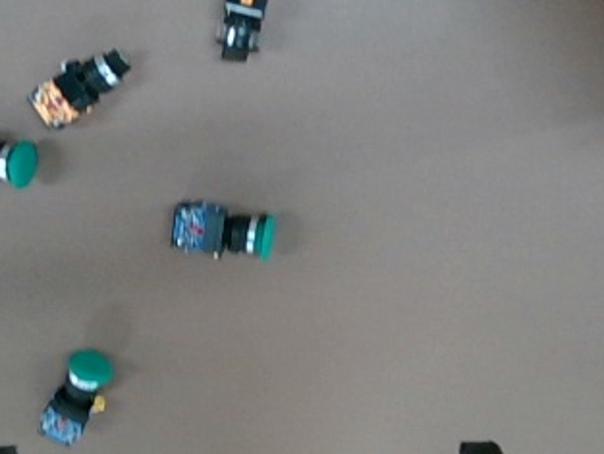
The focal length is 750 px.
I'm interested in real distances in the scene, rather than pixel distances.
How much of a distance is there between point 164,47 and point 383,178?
20.1 cm

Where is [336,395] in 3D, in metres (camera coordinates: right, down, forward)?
(0.029, 0.144, 0.655)

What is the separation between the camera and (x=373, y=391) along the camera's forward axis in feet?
2.148

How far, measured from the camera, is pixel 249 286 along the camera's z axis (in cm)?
62.8

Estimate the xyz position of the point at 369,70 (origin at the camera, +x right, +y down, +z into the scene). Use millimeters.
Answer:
(52, -122, 577)

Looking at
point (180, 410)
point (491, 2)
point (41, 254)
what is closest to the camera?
point (491, 2)

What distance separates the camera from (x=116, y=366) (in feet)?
2.124

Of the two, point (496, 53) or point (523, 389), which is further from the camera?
point (523, 389)

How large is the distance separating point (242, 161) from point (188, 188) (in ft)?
0.162

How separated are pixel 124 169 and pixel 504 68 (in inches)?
12.25

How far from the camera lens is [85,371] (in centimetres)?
61.7

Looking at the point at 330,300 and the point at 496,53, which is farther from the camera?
the point at 330,300

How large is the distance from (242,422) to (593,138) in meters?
0.379

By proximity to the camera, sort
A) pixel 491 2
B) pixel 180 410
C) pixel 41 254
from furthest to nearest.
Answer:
pixel 180 410 → pixel 41 254 → pixel 491 2

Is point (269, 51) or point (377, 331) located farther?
point (377, 331)

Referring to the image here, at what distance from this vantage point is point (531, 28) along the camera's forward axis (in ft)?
1.863

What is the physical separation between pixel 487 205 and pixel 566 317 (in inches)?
4.76

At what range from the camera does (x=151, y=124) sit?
0.589 meters

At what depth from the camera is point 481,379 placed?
0.651 m

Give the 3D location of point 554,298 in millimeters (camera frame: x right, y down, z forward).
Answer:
(210, 59, 630)

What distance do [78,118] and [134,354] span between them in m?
0.206

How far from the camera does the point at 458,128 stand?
1.935ft

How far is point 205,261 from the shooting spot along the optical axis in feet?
2.039
